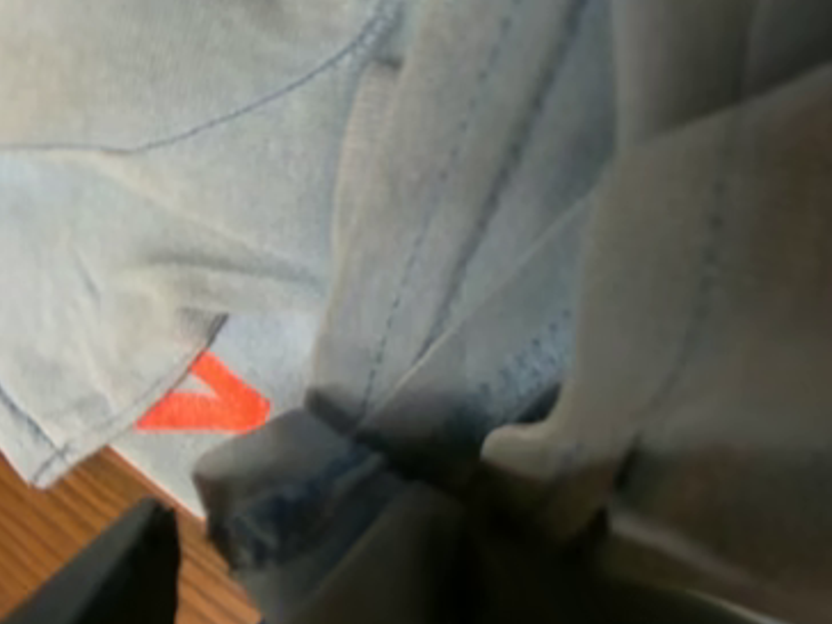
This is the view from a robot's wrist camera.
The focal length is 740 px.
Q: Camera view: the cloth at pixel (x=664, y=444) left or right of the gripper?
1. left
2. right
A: 2
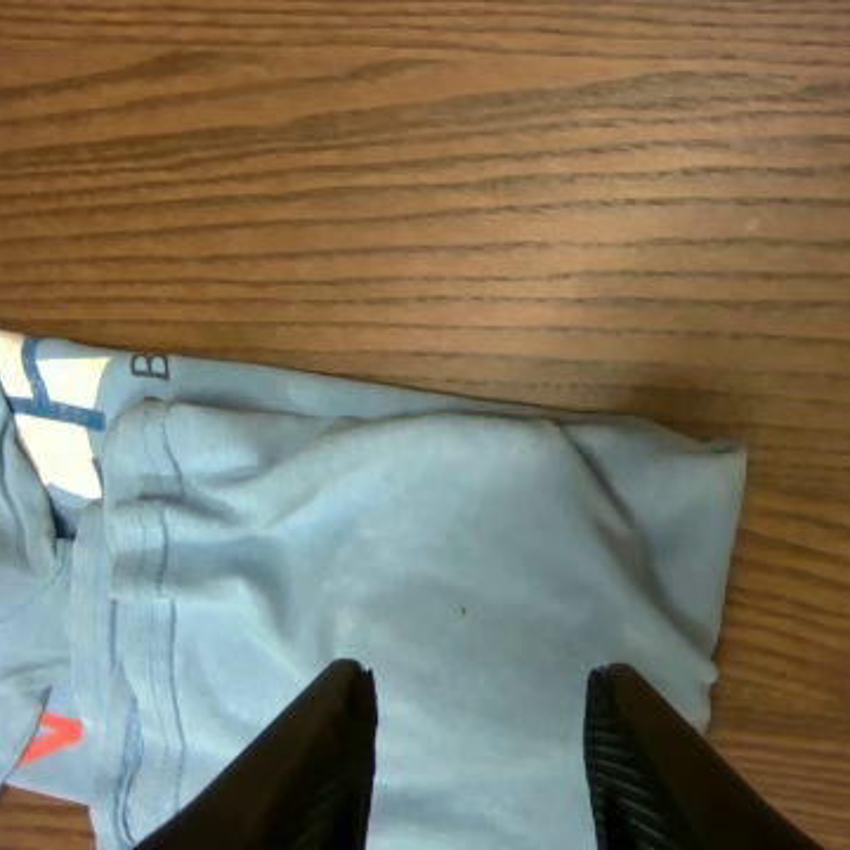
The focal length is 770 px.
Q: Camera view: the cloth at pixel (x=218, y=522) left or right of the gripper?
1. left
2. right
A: 1
